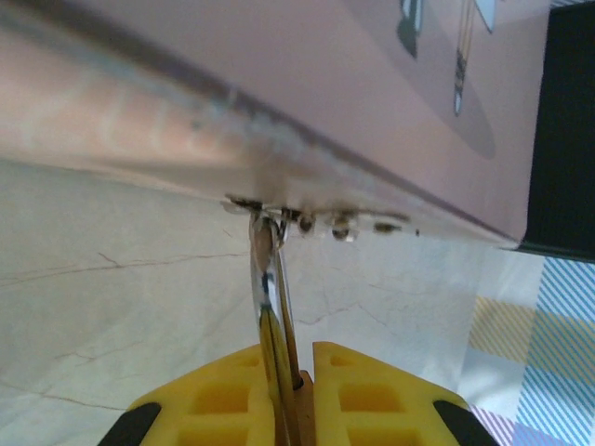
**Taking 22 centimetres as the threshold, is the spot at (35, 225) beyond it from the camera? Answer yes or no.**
No

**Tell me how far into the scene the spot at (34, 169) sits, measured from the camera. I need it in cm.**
9.3 centimetres

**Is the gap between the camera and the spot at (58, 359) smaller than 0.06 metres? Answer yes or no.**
No

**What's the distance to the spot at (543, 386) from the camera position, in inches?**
21.5 inches

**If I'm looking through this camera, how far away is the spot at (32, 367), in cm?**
9.9 centimetres

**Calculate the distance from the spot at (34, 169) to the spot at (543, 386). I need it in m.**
0.686 metres

